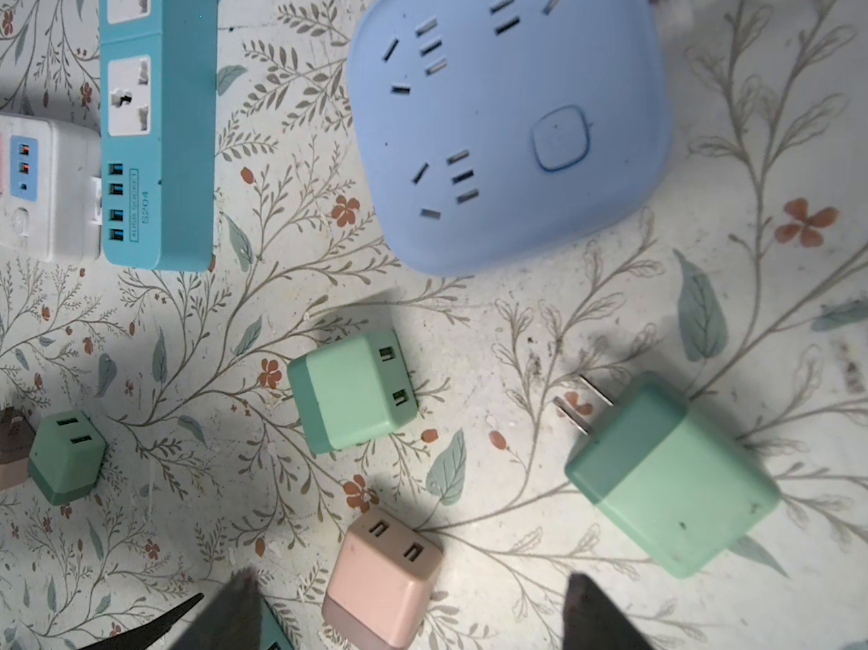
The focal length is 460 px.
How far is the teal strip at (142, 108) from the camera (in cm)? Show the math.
True size: about 5.7 cm
Opposite edges: (101, 108), (215, 108)
Size in pixels = 215 - 101 = 114 px
Depth = focal length * true size / size in pixels = 460 * 5.7 / 114 = 23.0 cm
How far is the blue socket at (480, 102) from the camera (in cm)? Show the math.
True size: about 9.9 cm
Opposite edges: (355, 134), (662, 56)
Size in pixels = sqrt((662 - 355)^2 + (134 - 56)^2) = 317 px
Depth = focal length * true size / size in pixels = 460 * 9.9 / 317 = 14.4 cm
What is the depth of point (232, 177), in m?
0.239
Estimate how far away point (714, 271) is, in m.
0.147
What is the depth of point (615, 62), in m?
0.128
